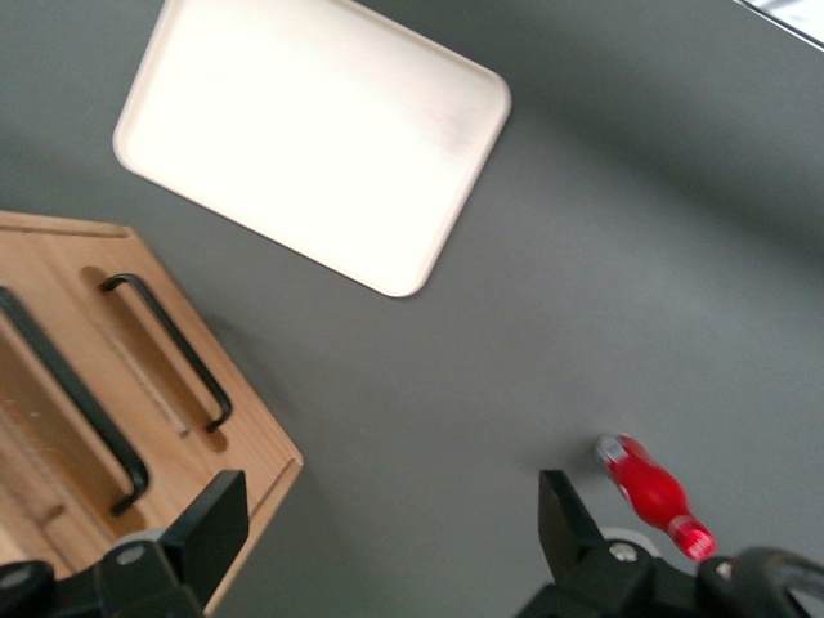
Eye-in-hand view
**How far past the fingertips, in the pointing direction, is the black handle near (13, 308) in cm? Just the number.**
15.2

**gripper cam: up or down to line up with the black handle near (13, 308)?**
up

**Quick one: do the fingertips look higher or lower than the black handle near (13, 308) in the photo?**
lower

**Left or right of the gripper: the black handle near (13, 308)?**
left

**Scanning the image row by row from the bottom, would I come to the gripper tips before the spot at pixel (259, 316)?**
yes

